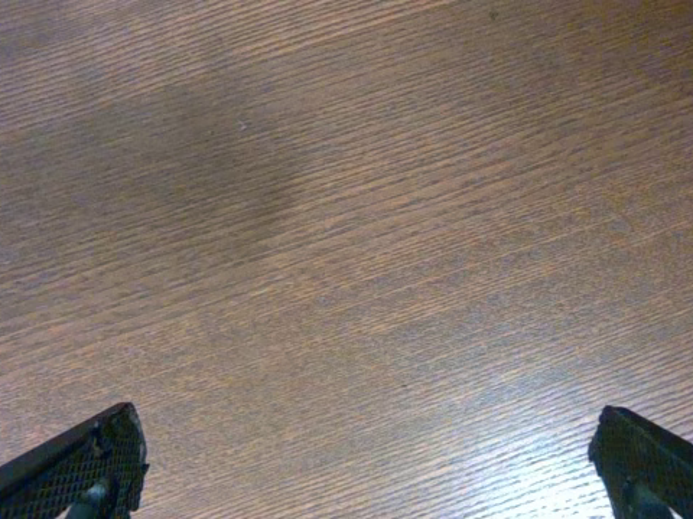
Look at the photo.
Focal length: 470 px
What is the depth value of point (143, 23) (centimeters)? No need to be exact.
About 23 centimeters

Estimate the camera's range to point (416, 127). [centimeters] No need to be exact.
About 22 centimeters

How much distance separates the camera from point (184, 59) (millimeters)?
About 226 millimeters

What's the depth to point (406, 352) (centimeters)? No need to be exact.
About 22 centimeters

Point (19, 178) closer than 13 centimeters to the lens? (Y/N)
N

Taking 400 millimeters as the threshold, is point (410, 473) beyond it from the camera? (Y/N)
N

